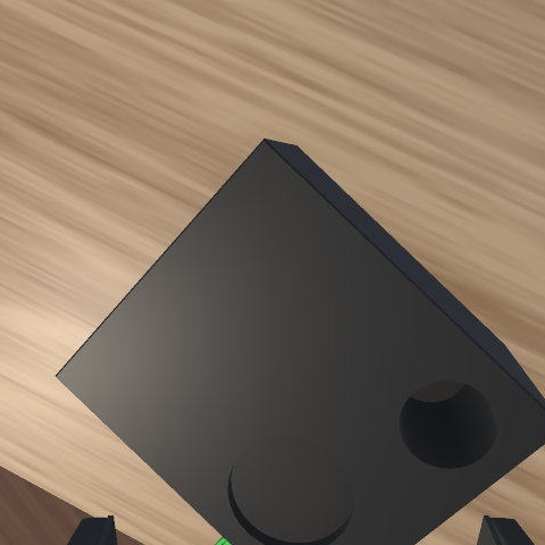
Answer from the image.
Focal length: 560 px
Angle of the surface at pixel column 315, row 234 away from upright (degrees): 90
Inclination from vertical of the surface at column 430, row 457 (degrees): 0
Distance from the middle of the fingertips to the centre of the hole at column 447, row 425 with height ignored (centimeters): 3.9
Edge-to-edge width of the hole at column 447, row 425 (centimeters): 2.4
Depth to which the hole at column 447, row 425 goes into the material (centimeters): 4.1
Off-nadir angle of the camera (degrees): 15
